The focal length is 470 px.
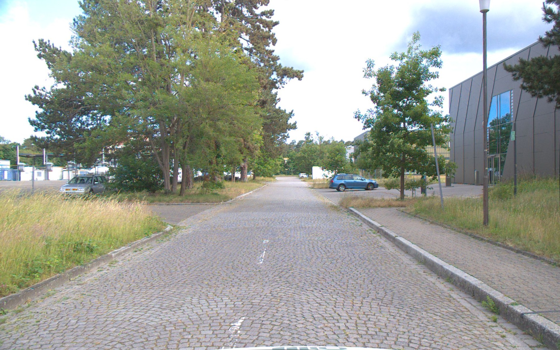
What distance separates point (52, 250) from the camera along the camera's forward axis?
795cm

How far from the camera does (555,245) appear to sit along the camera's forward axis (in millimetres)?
8185

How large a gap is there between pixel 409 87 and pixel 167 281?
17585 mm

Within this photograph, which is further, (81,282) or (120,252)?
(120,252)

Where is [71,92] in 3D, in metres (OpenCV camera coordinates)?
(-12.72, -4.52, 28.14)

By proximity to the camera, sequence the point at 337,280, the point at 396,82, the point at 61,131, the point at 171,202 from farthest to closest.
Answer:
the point at 61,131
the point at 171,202
the point at 396,82
the point at 337,280

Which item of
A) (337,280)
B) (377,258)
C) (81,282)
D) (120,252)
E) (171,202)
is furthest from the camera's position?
(171,202)

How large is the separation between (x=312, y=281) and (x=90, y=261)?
435 centimetres

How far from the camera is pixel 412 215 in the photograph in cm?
1595

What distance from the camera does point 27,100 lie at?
31071 millimetres

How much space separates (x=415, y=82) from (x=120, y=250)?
1621 centimetres

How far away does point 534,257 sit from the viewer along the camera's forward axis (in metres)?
7.89

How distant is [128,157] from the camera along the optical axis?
28515mm

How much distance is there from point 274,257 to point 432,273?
9.12 ft

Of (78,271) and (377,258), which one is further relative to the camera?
(377,258)

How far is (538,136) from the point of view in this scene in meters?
33.2

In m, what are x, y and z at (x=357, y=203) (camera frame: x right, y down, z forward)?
(3.18, 1.32, 20.65)

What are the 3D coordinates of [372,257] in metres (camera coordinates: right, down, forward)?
(1.68, 1.55, 8.96)

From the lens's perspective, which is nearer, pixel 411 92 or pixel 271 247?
pixel 271 247

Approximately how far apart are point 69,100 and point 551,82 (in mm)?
28507

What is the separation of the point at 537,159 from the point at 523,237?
1082 inches

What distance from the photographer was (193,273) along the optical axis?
736cm

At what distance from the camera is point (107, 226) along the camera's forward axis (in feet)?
34.1
